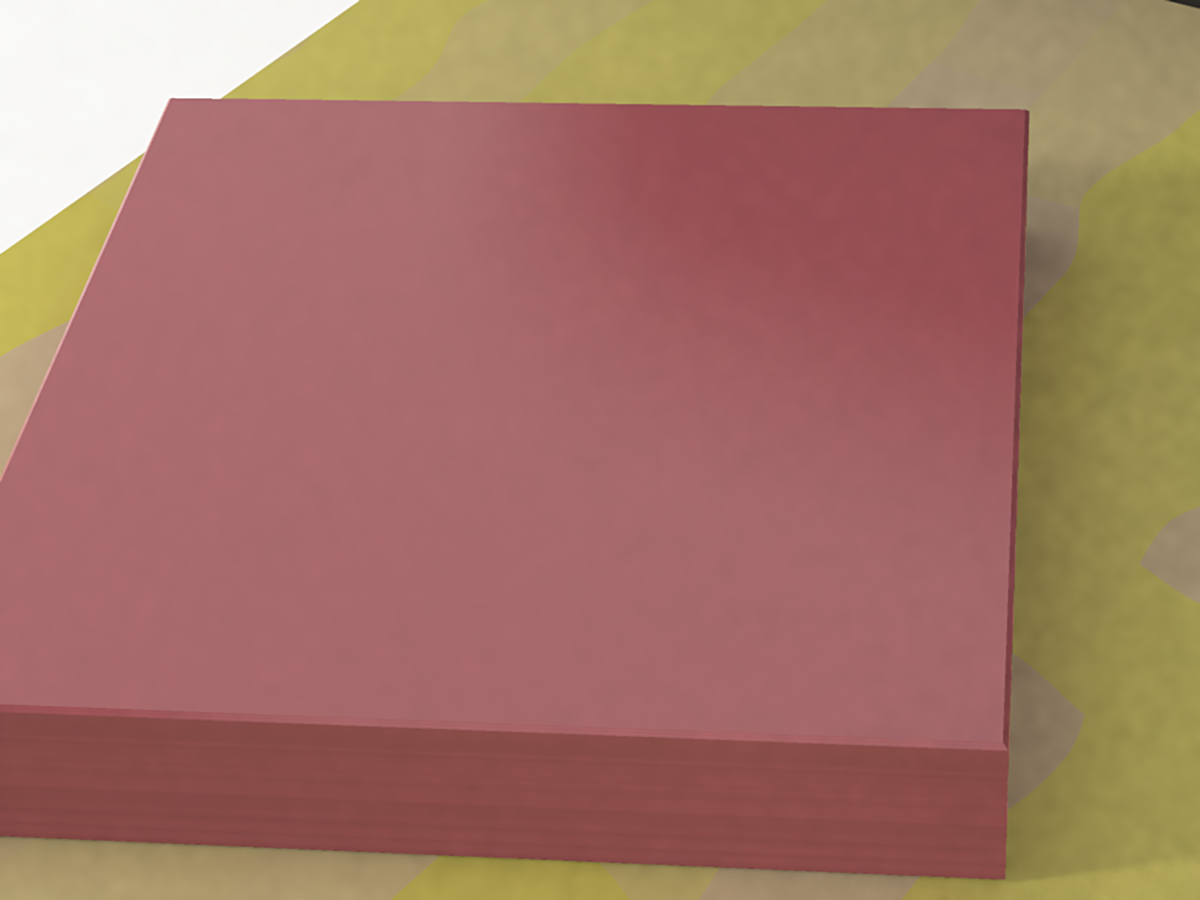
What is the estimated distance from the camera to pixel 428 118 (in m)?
0.605

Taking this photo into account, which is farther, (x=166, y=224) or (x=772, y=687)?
(x=166, y=224)

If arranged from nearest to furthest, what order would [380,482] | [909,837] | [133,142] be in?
[909,837]
[380,482]
[133,142]

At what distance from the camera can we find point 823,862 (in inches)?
18.68

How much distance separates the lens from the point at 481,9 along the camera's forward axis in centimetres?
69.2

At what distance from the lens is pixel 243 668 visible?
480 mm

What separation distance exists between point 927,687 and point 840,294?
102 millimetres

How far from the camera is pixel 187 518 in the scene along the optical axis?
1.674ft

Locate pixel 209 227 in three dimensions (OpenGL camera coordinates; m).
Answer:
(-0.068, 0.039, -0.579)

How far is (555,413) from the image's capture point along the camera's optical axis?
52.8 centimetres

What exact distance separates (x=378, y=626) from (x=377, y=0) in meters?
0.243

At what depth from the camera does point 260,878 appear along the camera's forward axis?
0.482 meters

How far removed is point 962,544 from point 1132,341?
100 mm

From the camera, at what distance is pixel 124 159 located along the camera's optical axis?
94.47 inches

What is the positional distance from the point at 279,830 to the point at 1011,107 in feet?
0.790

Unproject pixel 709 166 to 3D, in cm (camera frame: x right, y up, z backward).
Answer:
(1.9, 5.0, -58.6)

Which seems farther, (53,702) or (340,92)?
(340,92)
